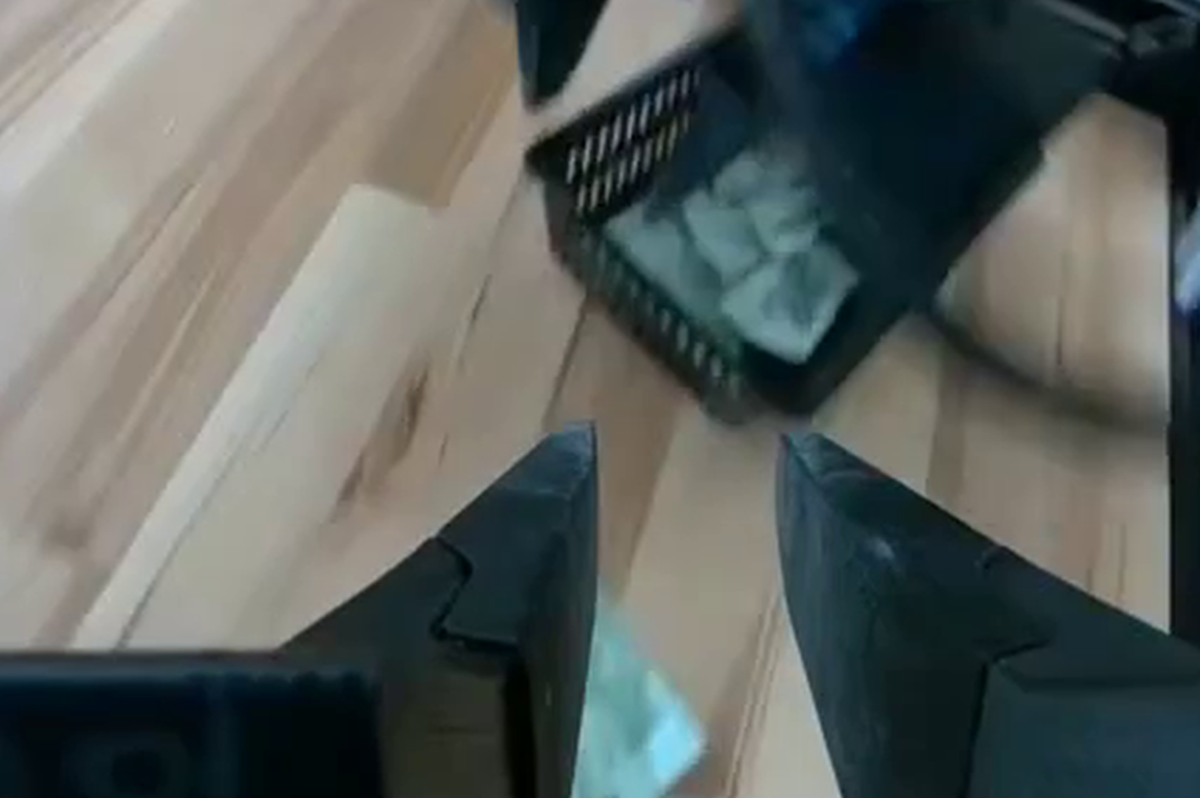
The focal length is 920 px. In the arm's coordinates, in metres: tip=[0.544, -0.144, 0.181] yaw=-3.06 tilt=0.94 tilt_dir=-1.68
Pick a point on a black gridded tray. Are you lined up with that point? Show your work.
Black gridded tray: pixel (598, 157)
Where the gripper would land if lowered straight down: (494, 713)
Error right in the image ~ 0.015 m
Error up in the image ~ 0.161 m
Image right, in the arm's axes = (cos(yaw), sin(yaw)) = (cos(-3.06), sin(-3.06)) = (-0.997, -0.082)
Image up, in the arm's axes = (-sin(yaw), cos(yaw)) = (0.082, -0.997)
Move = error right * image right + error up * image up = 0.015 * (-0.997, -0.082) + 0.161 * (0.082, -0.997) = (-0.002, -0.162) m
Goal = tip + move = (0.544, -0.144) + (-0.002, -0.162) = (0.542, -0.306) m
Distance to move = sqrt((-0.002)**2 + (-0.162)**2) = 0.162 m
Lined up (within 0.02 m)? 0.162 >= 0.02, so no
